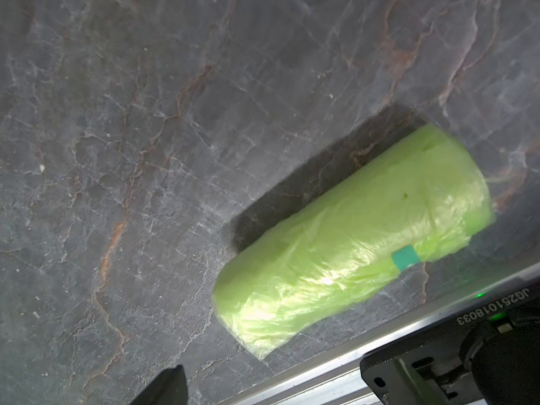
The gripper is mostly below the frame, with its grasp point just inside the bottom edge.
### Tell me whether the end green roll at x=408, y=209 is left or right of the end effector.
Right.

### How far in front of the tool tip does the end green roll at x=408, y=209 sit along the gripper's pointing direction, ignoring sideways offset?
5.0 centimeters.

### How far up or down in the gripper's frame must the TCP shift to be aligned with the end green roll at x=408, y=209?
Up 4.1 centimeters.

